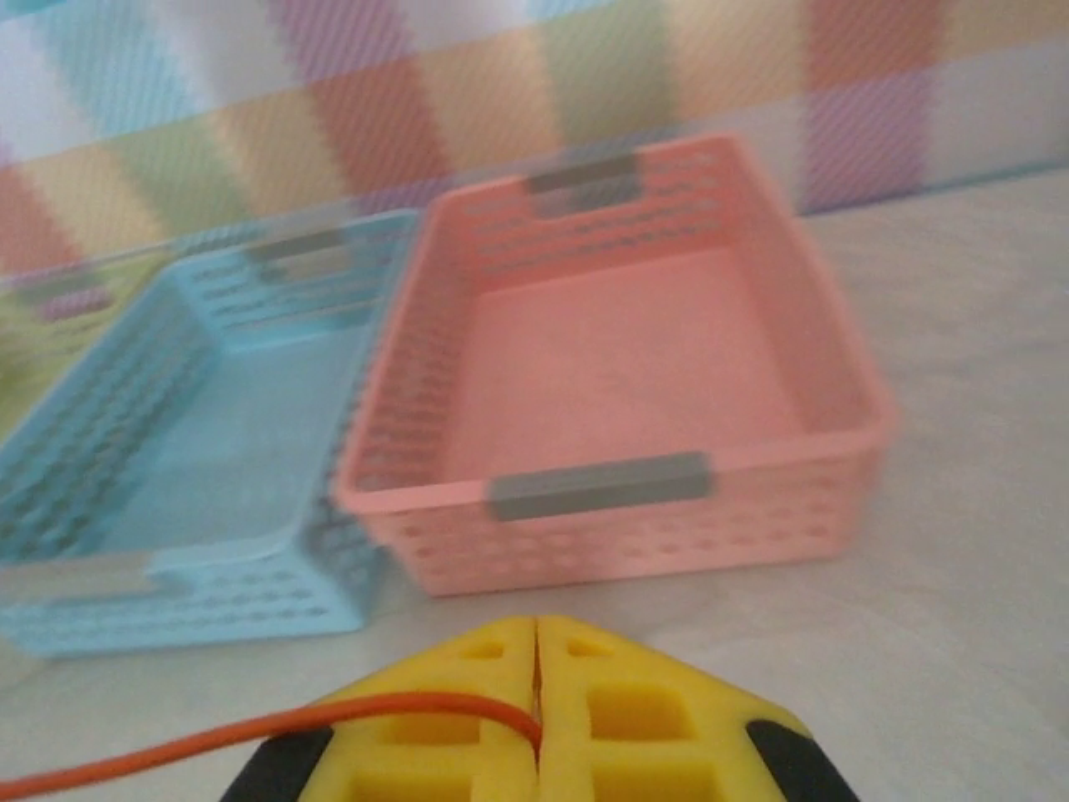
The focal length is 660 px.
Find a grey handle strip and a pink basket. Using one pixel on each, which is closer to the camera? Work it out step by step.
Grey handle strip: at (677, 477), depth ≈ 22.4 cm
Pink basket: at (625, 385), depth ≈ 38.7 cm
Comparison: 22.4 < 38.7
Closer: grey handle strip
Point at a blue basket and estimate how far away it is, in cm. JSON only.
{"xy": [169, 517], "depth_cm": 39.9}
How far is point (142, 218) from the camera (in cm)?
55.4
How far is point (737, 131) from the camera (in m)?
0.479
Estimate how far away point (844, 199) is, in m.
0.507
